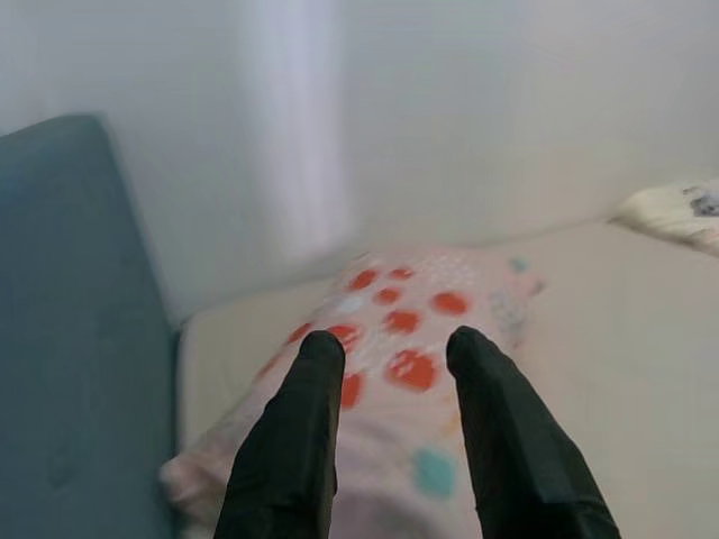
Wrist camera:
Depth reading at the spot at pixel (216,157), in m?
Answer: 0.909
how far between the spot at pixel (100,128) and the spot at pixel (336,40)
[m]
Answer: 0.465
the depth at the spot at pixel (100,128), in m?
Answer: 0.801
